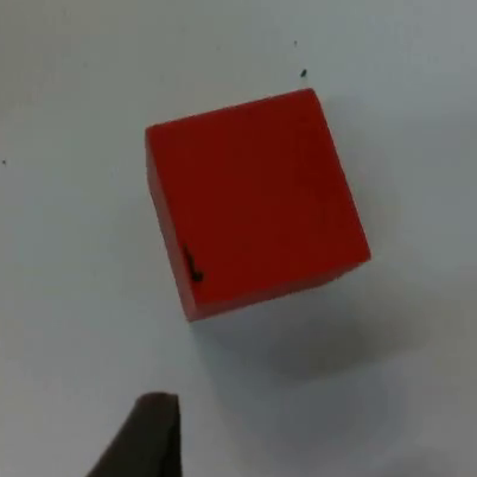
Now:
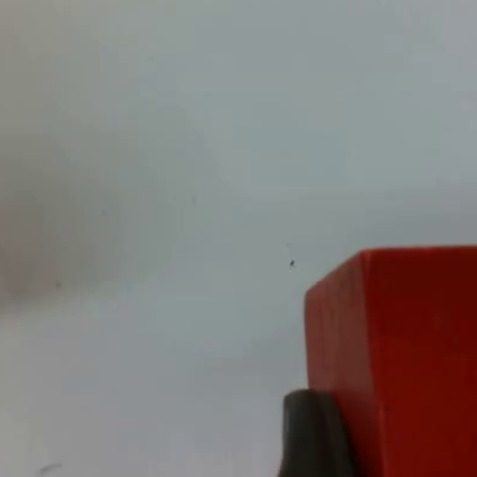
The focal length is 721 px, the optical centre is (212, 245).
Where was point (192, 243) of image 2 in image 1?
[109, 38]
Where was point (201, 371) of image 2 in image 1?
[135, 256]
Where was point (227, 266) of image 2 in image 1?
[173, 74]
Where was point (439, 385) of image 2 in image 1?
moved
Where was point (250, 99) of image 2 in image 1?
out of view
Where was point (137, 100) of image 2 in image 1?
out of view
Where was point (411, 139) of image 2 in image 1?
out of view
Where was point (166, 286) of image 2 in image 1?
[66, 113]
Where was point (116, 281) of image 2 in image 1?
out of view
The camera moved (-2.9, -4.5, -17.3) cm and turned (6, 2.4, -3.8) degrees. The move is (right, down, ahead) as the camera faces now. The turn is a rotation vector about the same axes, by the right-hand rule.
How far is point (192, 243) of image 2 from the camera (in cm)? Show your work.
In image 1: (109, 38)
Lens distortion: small
Corrected for the turn = (109, 38) rotated by (-6, -2.4, 3.8) degrees = (92, 109)
Disparity in y = 109 - 243 = -134 px
Pixels from centre = 109 - 245 = -136 px
Depth = (focal length * move down - pixels from centre * move ahead) / disparity = (721 * (-4.5) - (-136) * (-17.3)) / (-134) = (-3244.5 - 2352.8) / (-134) = -5597.3 / (-134) = 41.8 cm
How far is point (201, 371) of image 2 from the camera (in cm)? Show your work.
In image 1: (135, 256)
Lens distortion: small
Corrected for the turn = (135, 256) rotated by (-6, -2.4, 3.8) degrees = (101, 326)
Disparity in x = 101 - 201 = -100 px
Pixels from centre = 101 - 212 = -111 px
Depth = (focal length * move right - pixels from centre * move ahead) / disparity = (721 * (-2.9) - (-111) * (-17.3)) / (-100) = (-2090.9 - 1920.3) / (-100) = -4011.2 / (-100) = 40.1 cm
